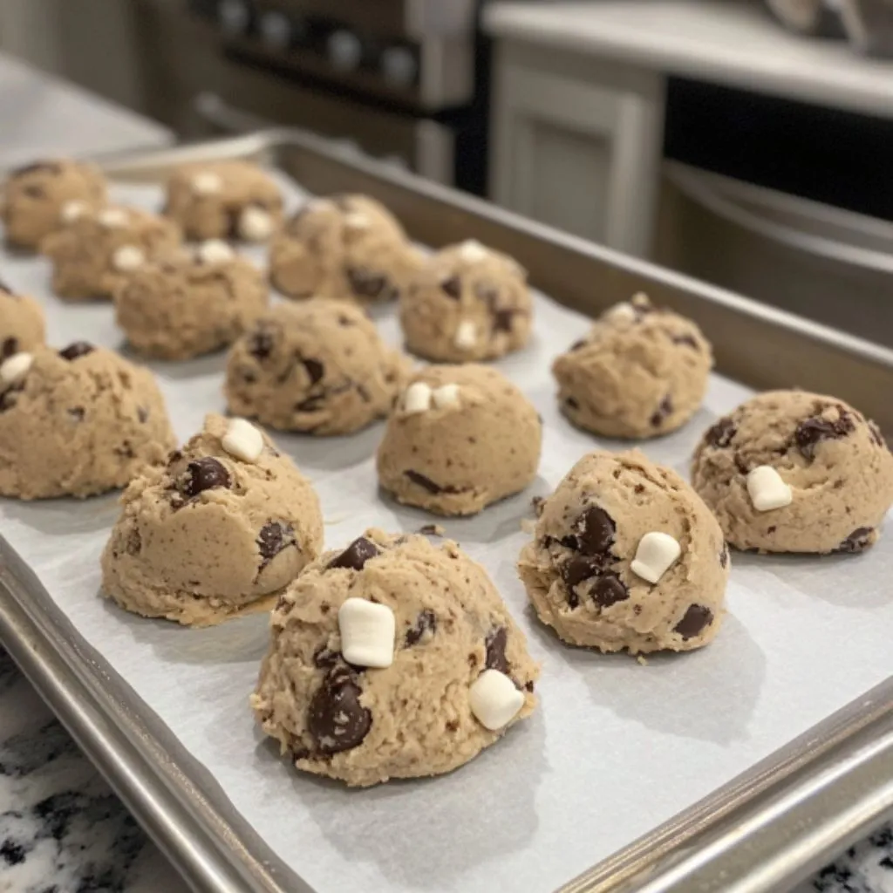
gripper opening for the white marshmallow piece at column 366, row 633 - 1.0 cm.
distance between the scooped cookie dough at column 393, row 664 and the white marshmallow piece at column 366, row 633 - 0.7 cm.
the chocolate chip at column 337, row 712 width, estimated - 1.1 cm.
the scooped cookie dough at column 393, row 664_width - 5.0 cm.
